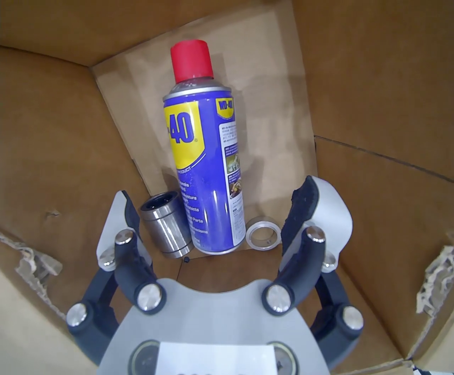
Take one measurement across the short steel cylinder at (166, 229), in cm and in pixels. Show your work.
Real size ≈ 8.1 cm
Endpoints: (158, 194), (174, 258)
Size in the image = sqrt((174 - 158)^2 + (258 - 194)^2) = 66 px
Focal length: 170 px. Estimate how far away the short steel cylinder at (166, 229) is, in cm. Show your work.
Distance from the camera = focal length * real size / size in the image = 170 * 8.1 / 66 = 20.9 cm
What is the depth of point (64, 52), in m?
0.132
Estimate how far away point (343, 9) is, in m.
0.091
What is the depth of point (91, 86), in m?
0.172
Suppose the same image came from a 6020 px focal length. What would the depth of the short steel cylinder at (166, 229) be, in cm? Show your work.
Distance from the camera = focal length * real size / size in the image = 6020 * 8.1 / 66 = 738.8 cm
